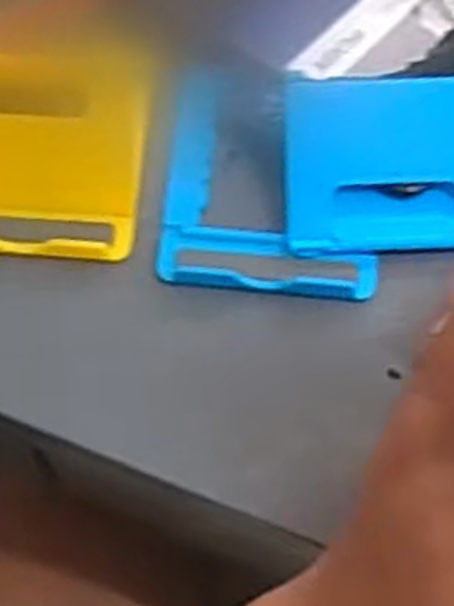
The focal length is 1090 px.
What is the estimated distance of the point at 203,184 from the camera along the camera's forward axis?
371 millimetres

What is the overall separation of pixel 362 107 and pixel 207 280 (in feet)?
0.25

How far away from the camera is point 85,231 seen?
360mm

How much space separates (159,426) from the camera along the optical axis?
0.34 metres

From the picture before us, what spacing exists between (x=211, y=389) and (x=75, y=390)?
4.2cm

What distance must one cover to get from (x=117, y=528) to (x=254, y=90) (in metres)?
0.26

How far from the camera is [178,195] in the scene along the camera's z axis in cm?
36.8

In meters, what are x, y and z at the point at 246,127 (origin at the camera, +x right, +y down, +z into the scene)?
(0.007, -0.061, 0.374)

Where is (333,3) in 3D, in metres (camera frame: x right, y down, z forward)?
(0.037, -0.104, 0.373)

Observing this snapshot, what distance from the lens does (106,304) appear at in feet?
1.17

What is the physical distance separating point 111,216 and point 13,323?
0.155ft

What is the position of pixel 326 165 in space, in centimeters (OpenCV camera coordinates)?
(3.2, -4.4, 35.1)

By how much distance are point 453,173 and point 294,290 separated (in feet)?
0.21

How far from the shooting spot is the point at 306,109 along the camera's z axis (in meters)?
0.35

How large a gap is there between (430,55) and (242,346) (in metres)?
0.12

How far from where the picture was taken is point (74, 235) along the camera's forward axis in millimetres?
360

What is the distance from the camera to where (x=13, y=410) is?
0.34 m

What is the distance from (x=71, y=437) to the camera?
34.0cm
